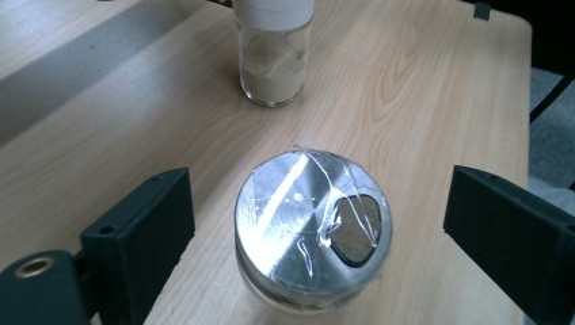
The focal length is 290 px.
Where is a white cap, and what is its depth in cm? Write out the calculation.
Location: (269, 15)
Endpoints: (236, 15), (312, 15)
Apparent size = 312 - 236 = 76 px
Actual size: about 8.1 cm
Depth = focal length * actual size / apparent size = 290 * 8.1 / 76 = 30.9 cm
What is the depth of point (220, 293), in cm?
25.9
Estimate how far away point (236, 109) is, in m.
0.398
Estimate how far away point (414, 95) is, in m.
0.441
